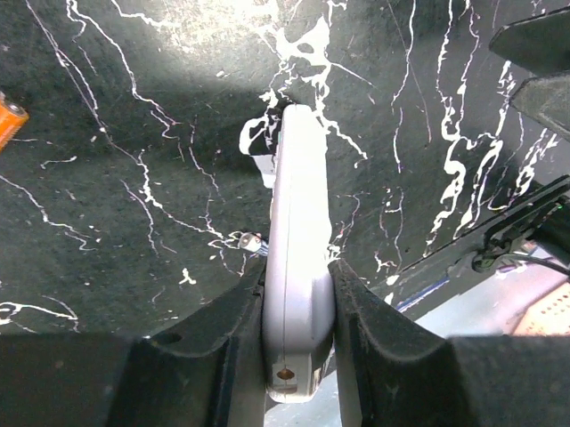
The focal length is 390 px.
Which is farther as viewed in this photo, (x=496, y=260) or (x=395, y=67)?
(x=496, y=260)

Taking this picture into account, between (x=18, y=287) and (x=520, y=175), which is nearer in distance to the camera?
(x=18, y=287)

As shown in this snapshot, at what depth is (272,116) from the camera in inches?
7.72

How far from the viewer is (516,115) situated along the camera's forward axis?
296mm

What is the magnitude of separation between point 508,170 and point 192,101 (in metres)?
0.303

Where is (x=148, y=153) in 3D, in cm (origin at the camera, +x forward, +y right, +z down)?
(17.9, -6.2, -2.7)

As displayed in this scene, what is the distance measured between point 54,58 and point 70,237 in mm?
83

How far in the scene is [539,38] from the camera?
0.616 feet

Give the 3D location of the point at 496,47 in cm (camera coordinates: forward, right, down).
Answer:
(19.6, 11.2, -8.8)

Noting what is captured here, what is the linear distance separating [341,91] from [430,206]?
159mm

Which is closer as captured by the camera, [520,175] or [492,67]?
[492,67]

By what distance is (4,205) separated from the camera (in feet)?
0.539

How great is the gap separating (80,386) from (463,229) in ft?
1.295

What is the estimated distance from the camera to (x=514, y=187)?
0.372 meters

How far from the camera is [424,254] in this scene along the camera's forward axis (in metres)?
0.371

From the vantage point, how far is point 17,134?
15.0cm

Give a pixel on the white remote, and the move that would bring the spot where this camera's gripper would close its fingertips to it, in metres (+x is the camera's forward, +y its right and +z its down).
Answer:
(300, 205), offset (-0.018, -0.001, -0.022)

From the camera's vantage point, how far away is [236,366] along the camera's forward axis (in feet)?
0.226
